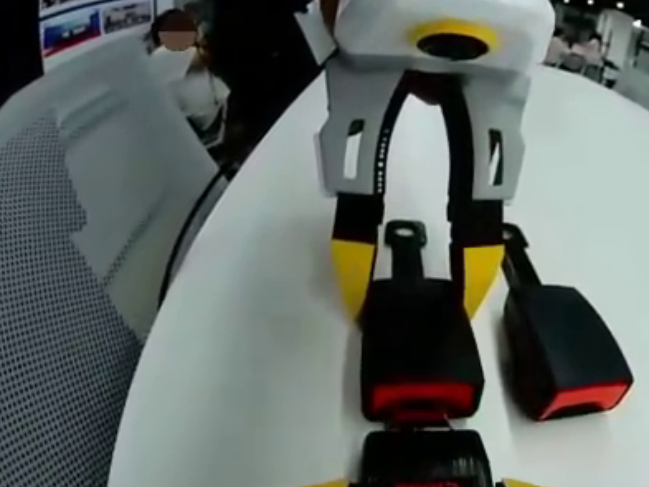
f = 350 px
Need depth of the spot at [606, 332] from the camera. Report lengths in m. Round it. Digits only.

0.13

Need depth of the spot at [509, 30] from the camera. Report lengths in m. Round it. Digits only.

0.09

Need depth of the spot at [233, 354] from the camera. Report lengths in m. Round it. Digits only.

0.19

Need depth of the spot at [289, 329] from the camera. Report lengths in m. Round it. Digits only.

0.20

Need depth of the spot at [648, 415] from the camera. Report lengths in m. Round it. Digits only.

0.11

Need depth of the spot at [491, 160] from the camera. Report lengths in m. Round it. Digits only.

0.15

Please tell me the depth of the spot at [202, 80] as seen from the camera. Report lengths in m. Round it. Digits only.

1.26

